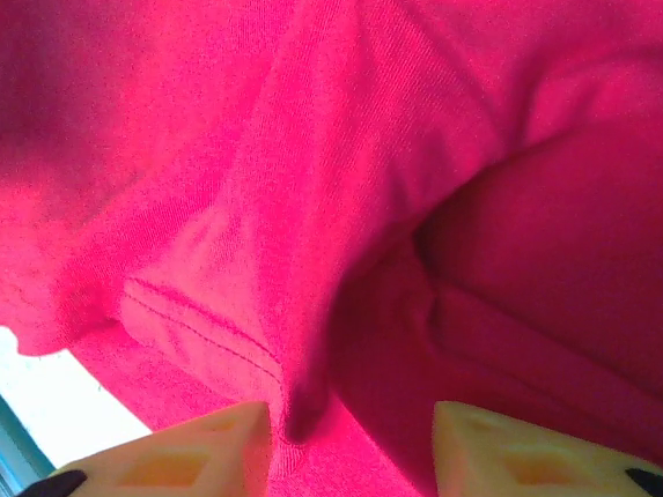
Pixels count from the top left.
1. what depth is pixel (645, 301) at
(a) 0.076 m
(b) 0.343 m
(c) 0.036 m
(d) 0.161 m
a
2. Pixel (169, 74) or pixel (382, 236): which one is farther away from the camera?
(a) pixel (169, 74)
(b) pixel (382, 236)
a
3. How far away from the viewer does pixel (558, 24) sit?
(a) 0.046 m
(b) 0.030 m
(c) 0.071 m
c
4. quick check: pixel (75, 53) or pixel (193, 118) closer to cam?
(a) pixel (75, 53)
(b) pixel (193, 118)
b
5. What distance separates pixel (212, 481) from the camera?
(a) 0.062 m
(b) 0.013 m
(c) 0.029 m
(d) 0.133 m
a
